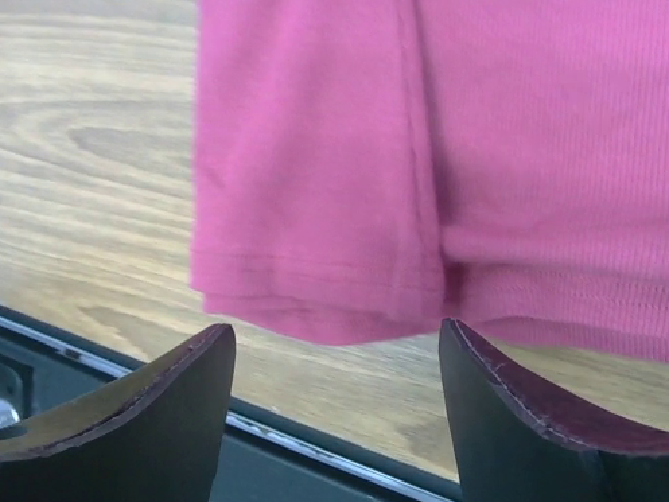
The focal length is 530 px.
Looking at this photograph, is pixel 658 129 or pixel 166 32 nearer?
pixel 658 129

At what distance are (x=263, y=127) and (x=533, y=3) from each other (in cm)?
11.3

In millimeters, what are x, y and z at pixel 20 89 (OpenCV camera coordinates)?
(-167, -86, 290)

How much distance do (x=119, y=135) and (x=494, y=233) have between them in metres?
0.185

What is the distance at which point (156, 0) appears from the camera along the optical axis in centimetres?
24.1

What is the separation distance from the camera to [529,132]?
0.588 feet

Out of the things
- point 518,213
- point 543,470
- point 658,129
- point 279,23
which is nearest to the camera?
point 543,470

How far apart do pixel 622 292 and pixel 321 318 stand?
115 mm

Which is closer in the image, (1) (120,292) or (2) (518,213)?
(2) (518,213)

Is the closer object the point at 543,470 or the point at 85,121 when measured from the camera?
the point at 543,470

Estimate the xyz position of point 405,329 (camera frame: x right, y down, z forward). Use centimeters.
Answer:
(2.8, 3.1, 20.8)

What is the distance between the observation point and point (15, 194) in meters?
0.306

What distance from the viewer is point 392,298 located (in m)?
0.205

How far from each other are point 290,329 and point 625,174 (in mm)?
143

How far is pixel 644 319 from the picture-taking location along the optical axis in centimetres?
17.2

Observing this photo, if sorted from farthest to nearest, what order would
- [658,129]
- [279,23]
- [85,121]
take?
[85,121], [279,23], [658,129]

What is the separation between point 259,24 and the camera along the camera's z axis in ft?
0.719

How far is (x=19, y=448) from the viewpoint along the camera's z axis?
0.213 ft

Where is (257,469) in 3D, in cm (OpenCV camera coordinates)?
(-3.7, 10.6, 25.5)

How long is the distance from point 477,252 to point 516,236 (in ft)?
0.049

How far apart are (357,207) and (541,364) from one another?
91mm

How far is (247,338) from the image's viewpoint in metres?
0.249

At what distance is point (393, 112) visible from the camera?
0.655ft
